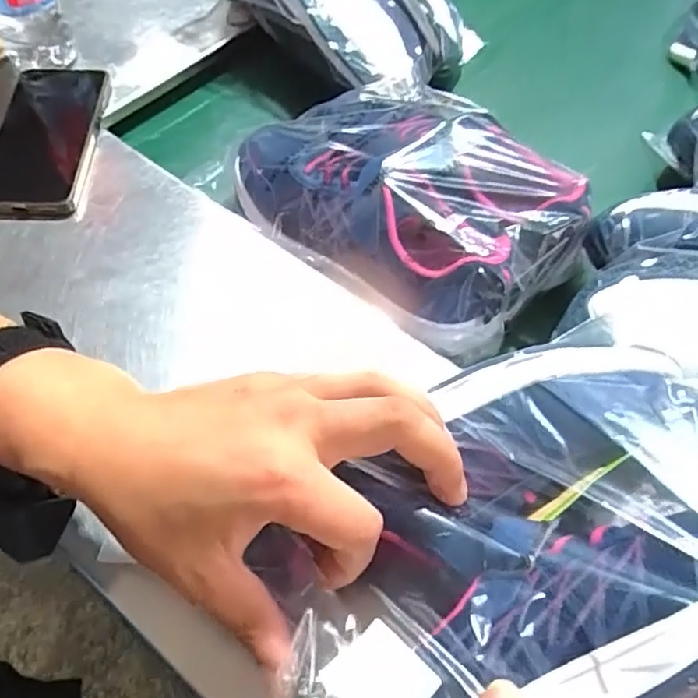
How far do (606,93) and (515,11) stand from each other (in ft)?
0.495

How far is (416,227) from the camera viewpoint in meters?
0.409

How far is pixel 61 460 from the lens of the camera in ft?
0.795

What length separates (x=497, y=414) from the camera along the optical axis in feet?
0.960

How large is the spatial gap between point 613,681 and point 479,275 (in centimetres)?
23.7

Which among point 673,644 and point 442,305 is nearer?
point 673,644

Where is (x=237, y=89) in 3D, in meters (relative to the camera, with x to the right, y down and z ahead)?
(-0.111, -0.259, 0.612)

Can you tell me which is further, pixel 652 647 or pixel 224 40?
pixel 224 40

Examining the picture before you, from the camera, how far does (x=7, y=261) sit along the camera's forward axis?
0.439 m

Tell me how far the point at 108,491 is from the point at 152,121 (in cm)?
43.5

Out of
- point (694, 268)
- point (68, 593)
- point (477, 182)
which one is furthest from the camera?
point (68, 593)

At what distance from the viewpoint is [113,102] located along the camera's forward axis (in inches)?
21.65

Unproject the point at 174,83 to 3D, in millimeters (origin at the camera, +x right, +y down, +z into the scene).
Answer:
(-165, -251, 578)

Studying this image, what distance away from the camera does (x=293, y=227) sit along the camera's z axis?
45.7 centimetres

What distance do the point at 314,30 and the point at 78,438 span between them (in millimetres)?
437

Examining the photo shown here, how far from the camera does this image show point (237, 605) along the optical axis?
248 mm

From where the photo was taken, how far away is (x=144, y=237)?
0.458m

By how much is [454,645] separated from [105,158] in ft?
1.462

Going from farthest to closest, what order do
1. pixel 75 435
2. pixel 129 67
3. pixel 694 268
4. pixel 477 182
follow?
pixel 129 67
pixel 477 182
pixel 694 268
pixel 75 435

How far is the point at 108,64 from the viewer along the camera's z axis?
560 mm

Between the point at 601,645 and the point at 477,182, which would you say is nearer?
the point at 601,645

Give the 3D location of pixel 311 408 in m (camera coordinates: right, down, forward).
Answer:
(-0.015, 0.024, 0.250)

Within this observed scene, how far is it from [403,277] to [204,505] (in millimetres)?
231
